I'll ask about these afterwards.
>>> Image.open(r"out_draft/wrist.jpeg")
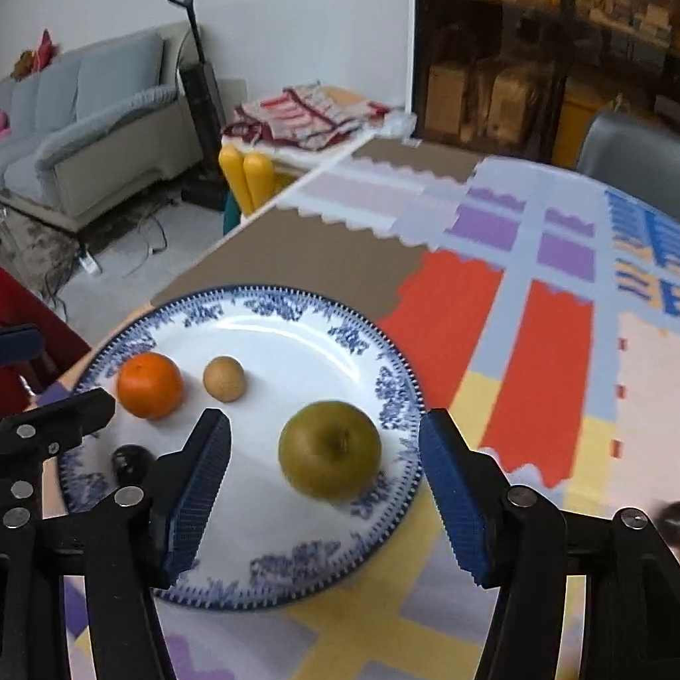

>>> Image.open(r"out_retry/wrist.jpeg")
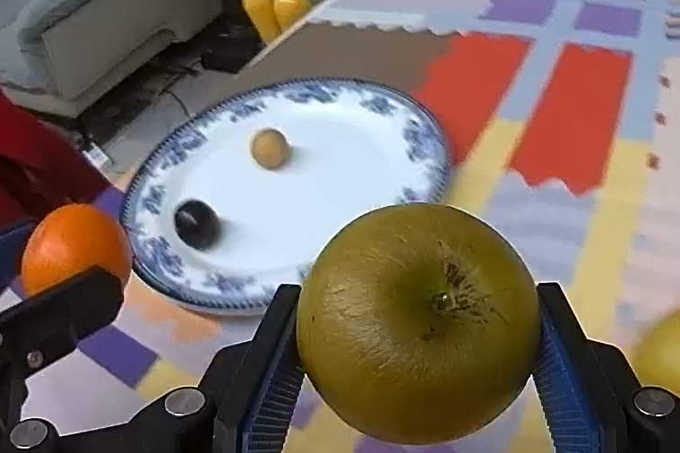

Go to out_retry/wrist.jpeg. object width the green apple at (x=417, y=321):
45 millimeters
